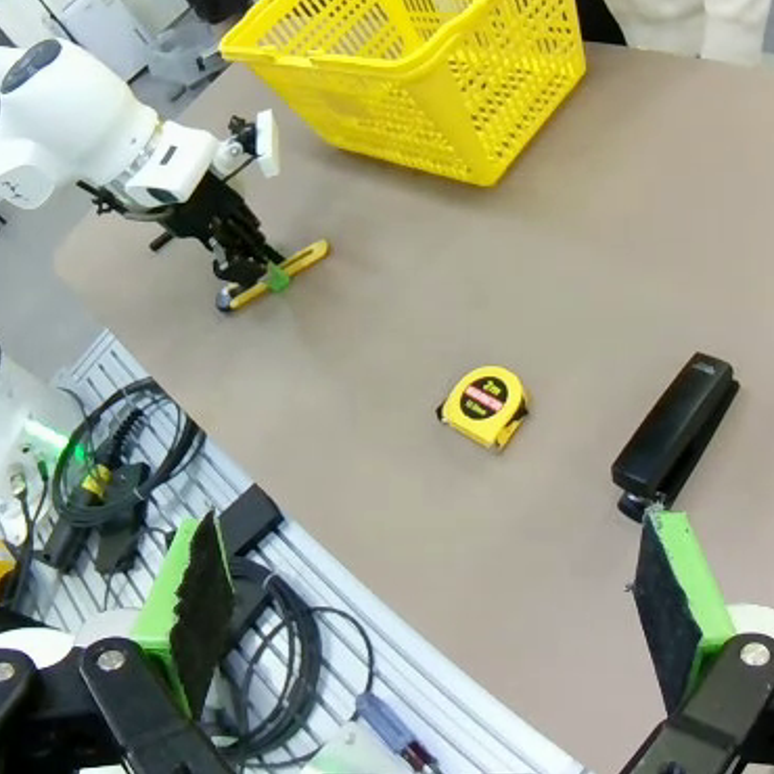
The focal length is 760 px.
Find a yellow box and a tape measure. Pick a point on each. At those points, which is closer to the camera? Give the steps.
Yellow box: at (373, 19), depth: about 92.5 cm
Tape measure: at (486, 406), depth: about 56.6 cm
Comparison: 56.6 < 92.5
Answer: tape measure
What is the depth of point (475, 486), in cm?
55.5
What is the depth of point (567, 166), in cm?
71.7
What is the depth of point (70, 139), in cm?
60.2
